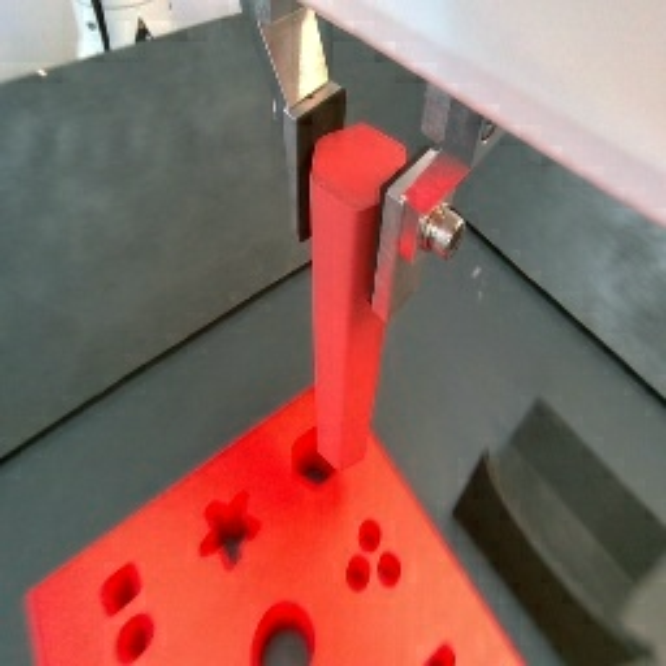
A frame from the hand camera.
measured depth of point (x=253, y=555) (mm): 262
range to point (x=537, y=607) (mm): 285
point (x=506, y=274) z-depth (mm): 476
